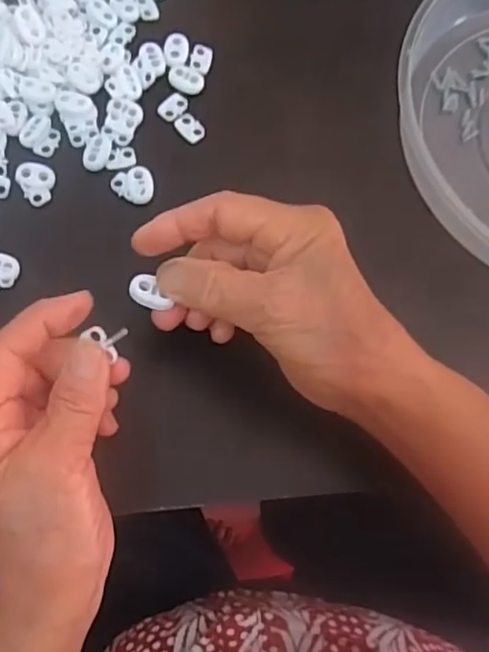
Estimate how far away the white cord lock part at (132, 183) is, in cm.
34.7
